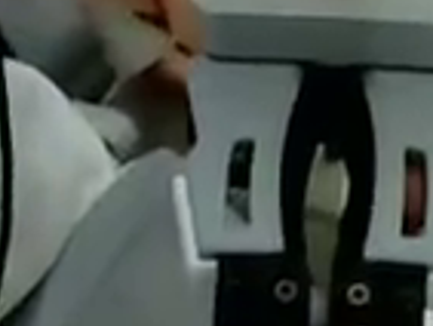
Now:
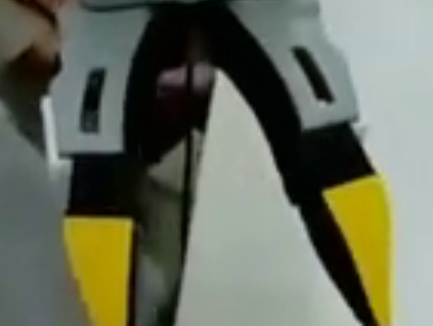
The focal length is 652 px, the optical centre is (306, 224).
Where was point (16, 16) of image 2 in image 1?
[140, 32]
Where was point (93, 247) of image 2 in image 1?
moved
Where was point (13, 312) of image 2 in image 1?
out of view
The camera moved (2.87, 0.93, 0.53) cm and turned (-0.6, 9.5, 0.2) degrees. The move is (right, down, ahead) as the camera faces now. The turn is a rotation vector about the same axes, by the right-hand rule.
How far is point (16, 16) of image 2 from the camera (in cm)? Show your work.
Match in image 1: (140, 32)
Lens distortion: too large to triangulate
Estimated depth ≈ 82.6 cm
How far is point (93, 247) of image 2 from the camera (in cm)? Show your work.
Match in image 1: it moved, so can't triangulate
Estimated depth ≈ 17.8 cm
